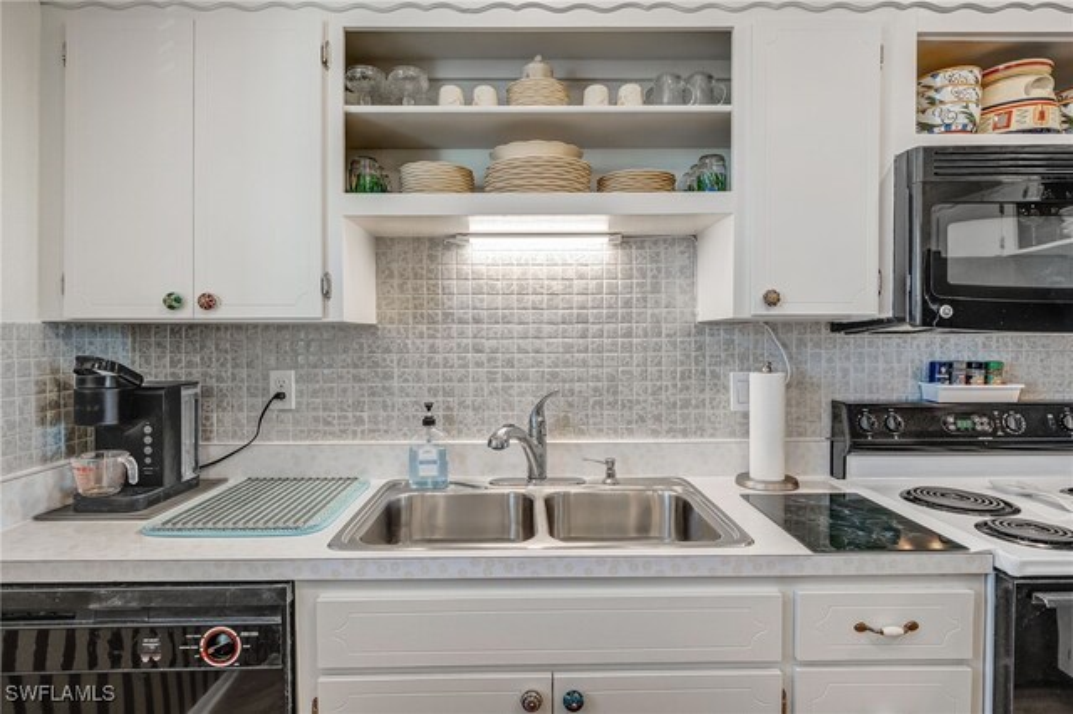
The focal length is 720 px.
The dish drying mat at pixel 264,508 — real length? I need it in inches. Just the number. 19.0
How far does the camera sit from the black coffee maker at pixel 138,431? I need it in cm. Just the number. 159.0
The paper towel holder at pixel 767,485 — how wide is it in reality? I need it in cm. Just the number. 14.8
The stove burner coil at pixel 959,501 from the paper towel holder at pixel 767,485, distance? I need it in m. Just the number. 0.402
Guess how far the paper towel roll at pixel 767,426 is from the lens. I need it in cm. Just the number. 170.1
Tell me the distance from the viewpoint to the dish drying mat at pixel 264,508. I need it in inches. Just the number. 59.1
